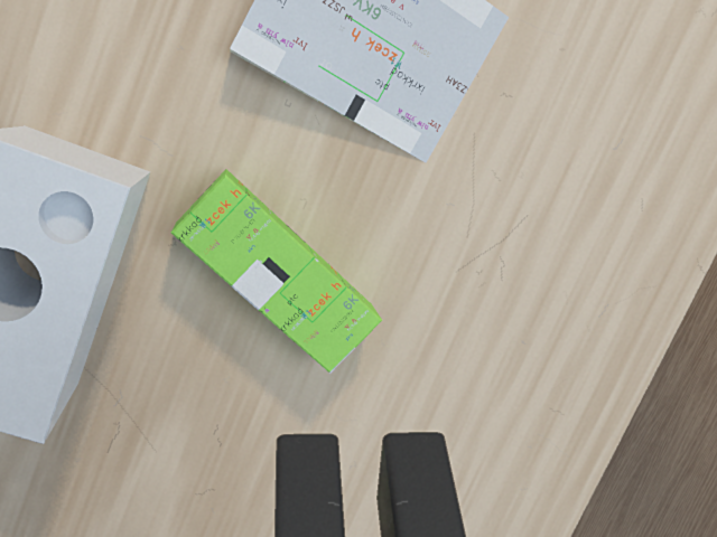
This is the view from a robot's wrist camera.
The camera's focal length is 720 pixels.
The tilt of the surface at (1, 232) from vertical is 90°.
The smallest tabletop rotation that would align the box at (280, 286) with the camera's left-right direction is 45°.
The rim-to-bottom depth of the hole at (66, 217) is 7 millimetres.
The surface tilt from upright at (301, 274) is 90°.
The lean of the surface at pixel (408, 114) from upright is 79°.
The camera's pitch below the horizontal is 74°.
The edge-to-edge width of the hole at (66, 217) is 18 millimetres.
